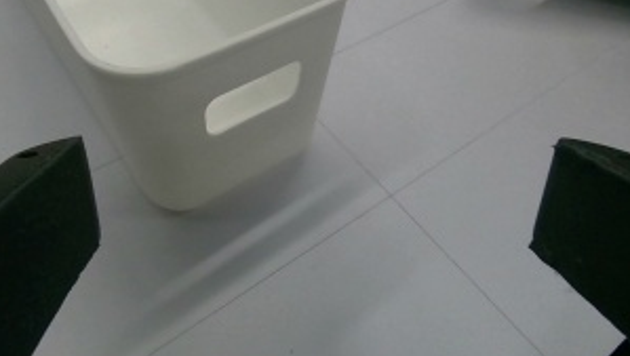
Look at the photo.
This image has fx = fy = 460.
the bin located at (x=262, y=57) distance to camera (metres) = 0.150
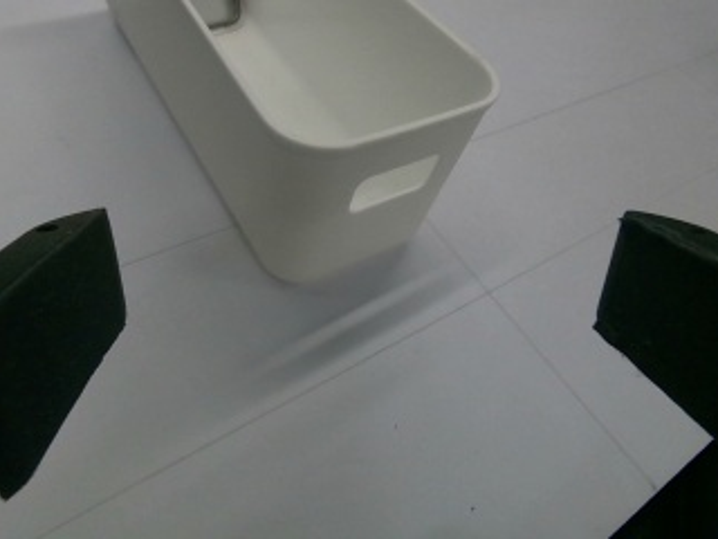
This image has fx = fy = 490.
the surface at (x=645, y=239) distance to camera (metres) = 0.082
